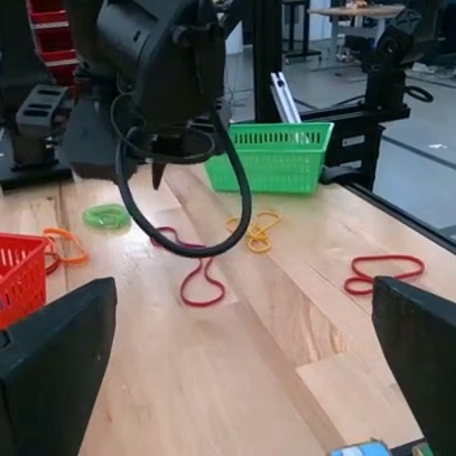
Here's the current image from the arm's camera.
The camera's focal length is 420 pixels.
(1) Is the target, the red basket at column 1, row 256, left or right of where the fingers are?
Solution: left
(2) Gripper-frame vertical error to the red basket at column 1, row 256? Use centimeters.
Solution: down: 8.7 centimeters
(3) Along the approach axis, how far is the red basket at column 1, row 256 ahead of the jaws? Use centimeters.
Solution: about 22.1 centimeters
